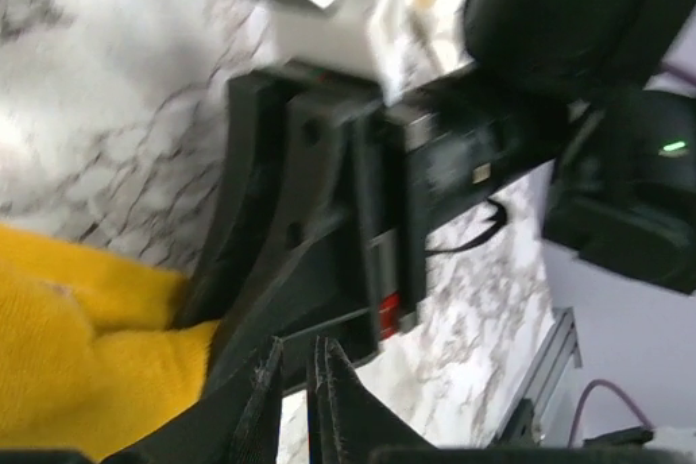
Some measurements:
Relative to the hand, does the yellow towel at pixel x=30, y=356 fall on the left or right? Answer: left
